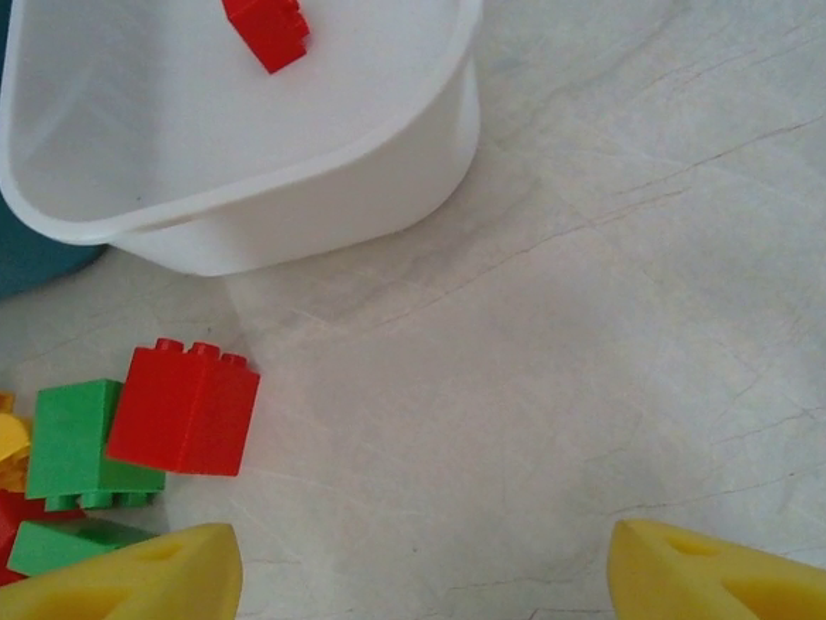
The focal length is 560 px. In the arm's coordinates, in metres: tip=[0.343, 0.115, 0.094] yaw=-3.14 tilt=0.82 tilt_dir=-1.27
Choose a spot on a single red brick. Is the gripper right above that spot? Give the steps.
Single red brick: pixel (268, 29)
Going straight down, the gripper lands at: (502, 538)
Error right in the image: about -0.080 m
Error up in the image: about 0.196 m
Image right, in the arm's axes = (cos(yaw), sin(yaw)) = (cos(-3.14), sin(-3.14)) = (-1.000, -0.002)
Image up, in the arm's axes = (-sin(yaw), cos(yaw)) = (0.002, -1.000)
Move = error right * image right + error up * image up = -0.080 * (-1.000, -0.002) + 0.196 * (0.002, -1.000) = (0.080, -0.196) m
New position = tip + move = (0.343, 0.115) + (0.080, -0.196) = (0.423, -0.081) m
Length of the move = sqrt(0.080^2 + (-0.196)^2) = 0.212 m
Lined up (within 0.02 m)? 0.212 >= 0.02, so no
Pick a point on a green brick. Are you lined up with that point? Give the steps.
Green brick: pixel (88, 442)
Going straight down, the gripper lands at: (502, 538)
Error right in the image: about -0.133 m
Error up in the image: about 0.030 m
Image right, in the arm's axes = (cos(yaw), sin(yaw)) = (cos(-3.14), sin(-3.14)) = (-1.000, -0.002)
Image up, in the arm's axes = (-sin(yaw), cos(yaw)) = (0.002, -1.000)
Move = error right * image right + error up * image up = -0.133 * (-1.000, -0.002) + 0.030 * (0.002, -1.000) = (0.133, -0.030) m
New position = tip + move = (0.343, 0.115) + (0.133, -0.030) = (0.476, 0.085) m
Length of the move = sqrt(0.133^2 + (-0.030)^2) = 0.136 m
Lined up (within 0.02 m)? 0.136 >= 0.02, so no
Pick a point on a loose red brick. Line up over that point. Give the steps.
Loose red brick: pixel (188, 411)
Going straight down, the gripper lands at: (502, 538)
Error right in the image: about -0.093 m
Error up in the image: about 0.038 m
Image right, in the arm's axes = (cos(yaw), sin(yaw)) = (cos(-3.14), sin(-3.14)) = (-1.000, -0.002)
Image up, in the arm's axes = (-sin(yaw), cos(yaw)) = (0.002, -1.000)
Move = error right * image right + error up * image up = -0.093 * (-1.000, -0.002) + 0.038 * (0.002, -1.000) = (0.093, -0.038) m
New position = tip + move = (0.343, 0.115) + (0.093, -0.038) = (0.436, 0.077) m
Length of the move = sqrt(0.093^2 + (-0.038)^2) = 0.100 m
Lined up before moving (within 0.02 m)? 0.100 >= 0.02, so no
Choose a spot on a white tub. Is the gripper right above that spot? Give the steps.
White tub: pixel (321, 200)
Going straight down, the gripper lands at: (502, 538)
Error right in the image: about -0.039 m
Error up in the image: about 0.093 m
Image right, in the arm's axes = (cos(yaw), sin(yaw)) = (cos(-3.14), sin(-3.14)) = (-1.000, -0.002)
Image up, in the arm's axes = (-sin(yaw), cos(yaw)) = (0.002, -1.000)
Move = error right * image right + error up * image up = -0.039 * (-1.000, -0.002) + 0.093 * (0.002, -1.000) = (0.039, -0.093) m
New position = tip + move = (0.343, 0.115) + (0.039, -0.093) = (0.382, 0.022) m
Length of the move = sqrt(0.039^2 + (-0.093)^2) = 0.101 m
Lined up (within 0.02 m)? 0.101 >= 0.02, so no
